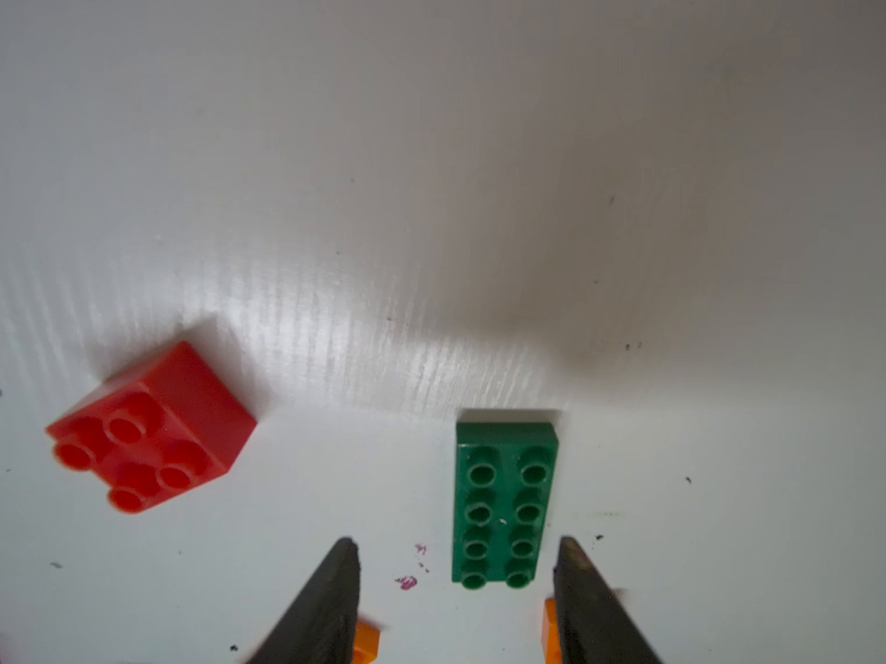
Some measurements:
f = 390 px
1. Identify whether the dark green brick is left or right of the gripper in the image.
Right
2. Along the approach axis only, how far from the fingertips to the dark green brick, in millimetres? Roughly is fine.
31 millimeters
